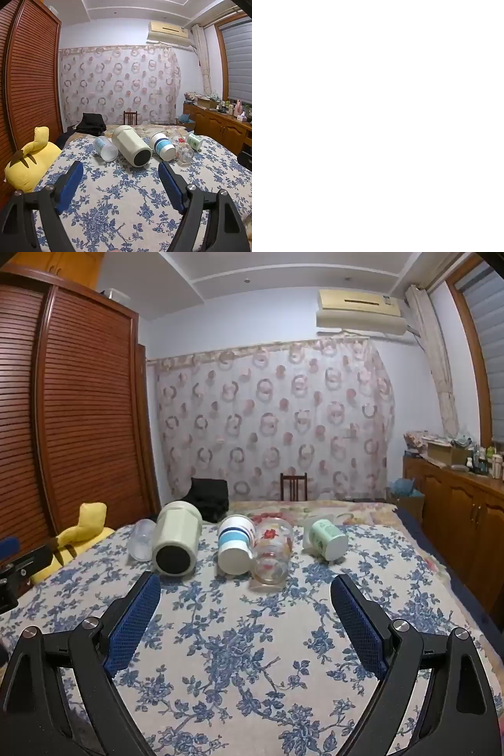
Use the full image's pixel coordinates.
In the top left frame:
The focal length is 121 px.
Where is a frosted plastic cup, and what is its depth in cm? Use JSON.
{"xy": [105, 148], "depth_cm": 34.8}
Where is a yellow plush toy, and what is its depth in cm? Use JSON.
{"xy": [32, 161], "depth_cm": 47.6}
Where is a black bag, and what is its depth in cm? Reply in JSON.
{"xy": [91, 123], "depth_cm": 129.3}
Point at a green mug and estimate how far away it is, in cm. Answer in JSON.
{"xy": [195, 142], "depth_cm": 38.6}
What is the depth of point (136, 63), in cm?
191.0
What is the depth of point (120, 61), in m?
1.89
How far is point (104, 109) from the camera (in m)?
2.16
